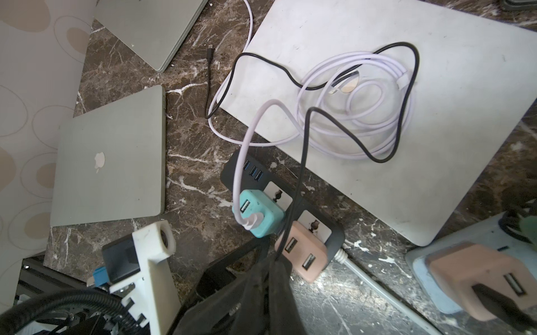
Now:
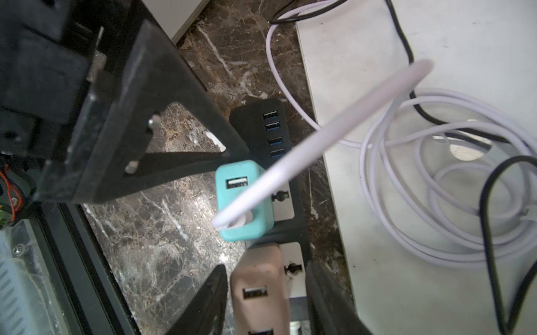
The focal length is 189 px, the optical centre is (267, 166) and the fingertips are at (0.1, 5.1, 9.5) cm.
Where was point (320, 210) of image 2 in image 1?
[312, 183]
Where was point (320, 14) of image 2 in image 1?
[227, 90]
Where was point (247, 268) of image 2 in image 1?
[284, 242]
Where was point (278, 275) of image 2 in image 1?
[306, 234]
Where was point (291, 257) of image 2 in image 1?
[308, 220]
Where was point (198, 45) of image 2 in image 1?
[177, 164]
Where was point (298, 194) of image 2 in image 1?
[289, 186]
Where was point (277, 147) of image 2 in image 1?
[257, 173]
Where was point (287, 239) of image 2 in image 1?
[298, 214]
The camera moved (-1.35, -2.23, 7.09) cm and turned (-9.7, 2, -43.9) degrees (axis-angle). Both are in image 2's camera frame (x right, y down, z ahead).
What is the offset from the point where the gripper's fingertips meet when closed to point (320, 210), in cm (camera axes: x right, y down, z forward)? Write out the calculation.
Match in image 1: (312, 183)
Lens distortion: small
Corrected for the turn = (312, 183) rotated by (9.7, -2, 43.9) degrees = (293, 178)
Disparity in y = 178 - 210 = -32 px
Pixels from centre = 178 - 166 = 12 px
Depth = (focal length · move down - pixels from centre · move ahead) / disparity = (189 · (-2.23) - 12 · 7.09) / (-32) = (-421.47 - 85.08) / (-32) = -506.55 / (-32) = 15.8 cm
Right of the camera ≈ 4.5 cm
Down from the camera ≈ 3.4 cm
From the fingertips = (right, down, depth) - fingertips = (4.5, 3.4, 15.8) - (0.1, 5.1, 9.5) = (4.4, -1.7, 6.3) cm
Between the fingers? no
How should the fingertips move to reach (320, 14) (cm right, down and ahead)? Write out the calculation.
Match in image 1: (227, 90)
Lens distortion: small, but non-square pixels can throw off triangulation
Depth ≈ 17.2 cm
Right of the camera ≈ 4.9 cm
Down from the camera ≈ -13.0 cm
From the fingertips = (right, down, depth) - fingertips = (4.9, -13.0, 17.2) - (0.1, 5.1, 9.5) = (4.8, -18.1, 7.7) cm
Between the fingers? no
